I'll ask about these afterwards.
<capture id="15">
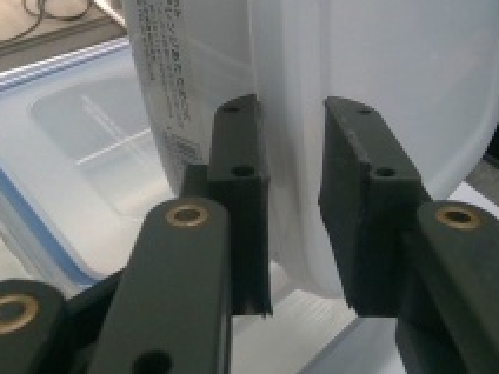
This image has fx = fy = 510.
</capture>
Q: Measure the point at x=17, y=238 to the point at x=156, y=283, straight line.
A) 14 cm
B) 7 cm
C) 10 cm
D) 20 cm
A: A) 14 cm
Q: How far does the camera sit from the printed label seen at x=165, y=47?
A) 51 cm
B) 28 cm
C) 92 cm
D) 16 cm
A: D) 16 cm
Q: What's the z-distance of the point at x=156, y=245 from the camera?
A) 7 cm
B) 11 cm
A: A) 7 cm
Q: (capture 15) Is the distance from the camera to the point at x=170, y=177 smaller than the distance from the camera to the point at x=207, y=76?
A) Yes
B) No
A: B) No
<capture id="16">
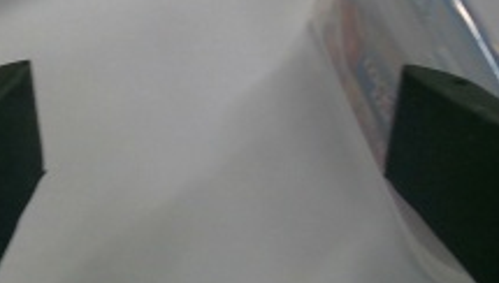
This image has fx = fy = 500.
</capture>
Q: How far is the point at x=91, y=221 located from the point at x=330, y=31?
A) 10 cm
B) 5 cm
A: A) 10 cm
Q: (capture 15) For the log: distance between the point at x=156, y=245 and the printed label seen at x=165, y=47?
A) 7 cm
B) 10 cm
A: B) 10 cm
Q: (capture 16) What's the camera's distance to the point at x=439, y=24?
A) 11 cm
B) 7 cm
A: A) 11 cm
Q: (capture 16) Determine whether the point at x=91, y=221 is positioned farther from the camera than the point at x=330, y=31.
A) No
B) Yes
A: A) No
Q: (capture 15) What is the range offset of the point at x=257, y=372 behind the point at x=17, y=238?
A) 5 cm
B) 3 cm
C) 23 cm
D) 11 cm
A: C) 23 cm
